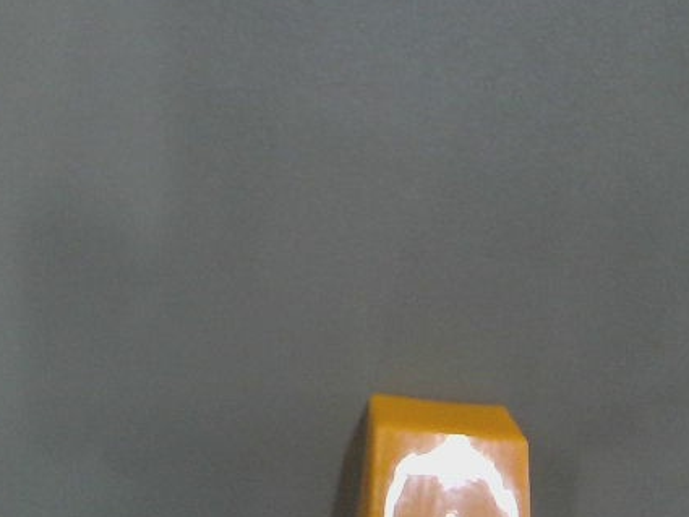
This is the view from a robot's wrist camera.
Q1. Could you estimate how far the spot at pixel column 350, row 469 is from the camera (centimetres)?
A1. That's 17.7 centimetres.

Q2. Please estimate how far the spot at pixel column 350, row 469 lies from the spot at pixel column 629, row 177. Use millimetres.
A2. Roughly 91 millimetres in a straight line.

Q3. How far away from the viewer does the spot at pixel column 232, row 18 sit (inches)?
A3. Roughly 6.3 inches.

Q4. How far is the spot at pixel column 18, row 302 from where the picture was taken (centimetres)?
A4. I'd say 16.8 centimetres.

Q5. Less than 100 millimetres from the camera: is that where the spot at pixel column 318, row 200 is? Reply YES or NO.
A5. NO.

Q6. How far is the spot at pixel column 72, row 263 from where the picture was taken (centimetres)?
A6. 16.7 centimetres, roughly.

